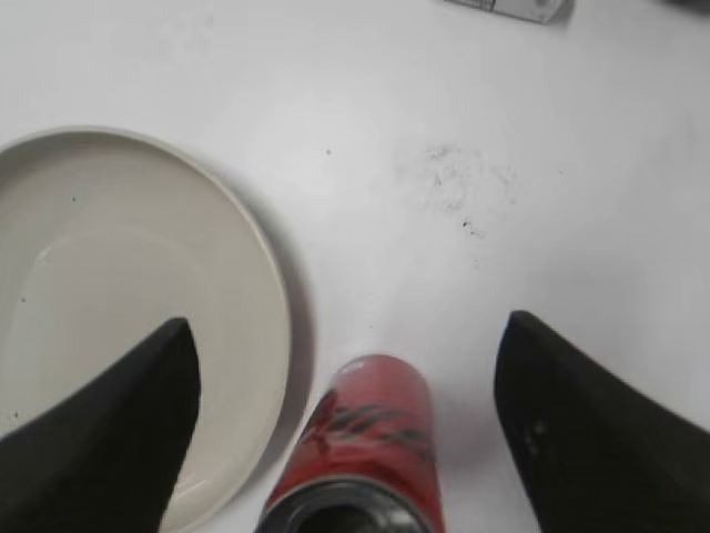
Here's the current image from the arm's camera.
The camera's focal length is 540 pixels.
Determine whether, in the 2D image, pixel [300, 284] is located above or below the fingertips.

In the 2D image, pixel [300, 284] is above the fingertips.

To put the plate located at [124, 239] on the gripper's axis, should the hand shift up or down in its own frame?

Go down.

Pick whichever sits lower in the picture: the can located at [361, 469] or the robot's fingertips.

The can located at [361, 469] is lower in the picture.

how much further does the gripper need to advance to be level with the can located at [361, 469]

Around 1.4 cm forward.

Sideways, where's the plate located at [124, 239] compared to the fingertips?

From here, 11.1 cm to the left.

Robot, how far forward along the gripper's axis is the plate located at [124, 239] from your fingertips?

I'd say 15.4 cm.

